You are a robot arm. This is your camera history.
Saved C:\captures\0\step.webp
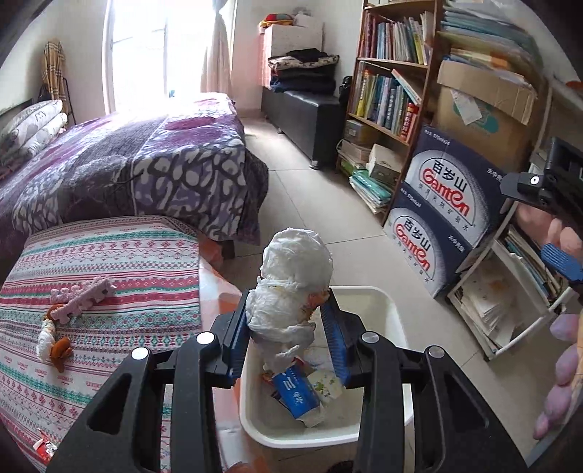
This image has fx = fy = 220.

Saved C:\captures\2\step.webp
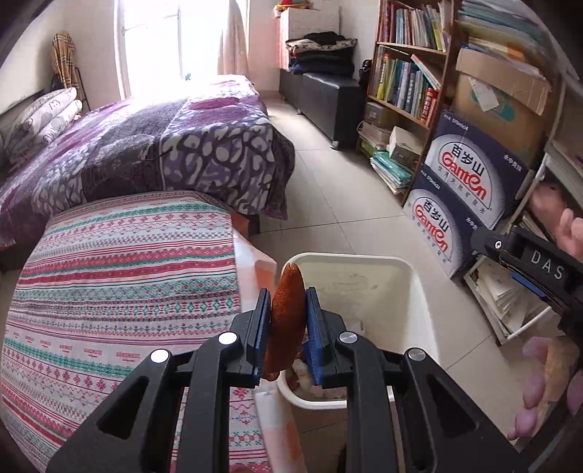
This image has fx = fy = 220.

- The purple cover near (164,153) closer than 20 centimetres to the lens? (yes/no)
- No
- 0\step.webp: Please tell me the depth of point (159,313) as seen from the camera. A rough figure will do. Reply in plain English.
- 26 centimetres or so.
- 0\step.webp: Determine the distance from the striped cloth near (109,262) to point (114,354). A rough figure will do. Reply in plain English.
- Estimated: 17 centimetres.
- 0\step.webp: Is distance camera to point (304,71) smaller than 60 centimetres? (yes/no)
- No
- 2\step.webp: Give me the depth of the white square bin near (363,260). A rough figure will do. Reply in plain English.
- Approximately 34 centimetres.
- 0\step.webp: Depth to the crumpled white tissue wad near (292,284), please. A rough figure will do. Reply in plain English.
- Depth: 10 centimetres.
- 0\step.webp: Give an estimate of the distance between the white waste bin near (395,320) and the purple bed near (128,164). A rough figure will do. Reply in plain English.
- Looks like 63 centimetres.
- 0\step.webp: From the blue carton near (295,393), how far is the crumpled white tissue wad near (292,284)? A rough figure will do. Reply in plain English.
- 38 centimetres or so.
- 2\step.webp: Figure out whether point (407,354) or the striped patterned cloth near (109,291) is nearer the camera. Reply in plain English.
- Point (407,354) is closer.
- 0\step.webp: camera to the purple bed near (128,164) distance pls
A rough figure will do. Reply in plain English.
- Maybe 41 centimetres.
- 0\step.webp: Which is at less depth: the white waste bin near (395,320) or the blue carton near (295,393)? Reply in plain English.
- The white waste bin, I think.
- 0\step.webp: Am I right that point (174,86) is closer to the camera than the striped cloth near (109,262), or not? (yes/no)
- No
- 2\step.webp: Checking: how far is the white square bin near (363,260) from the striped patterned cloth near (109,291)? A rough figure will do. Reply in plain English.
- About 41 centimetres, straight-line.
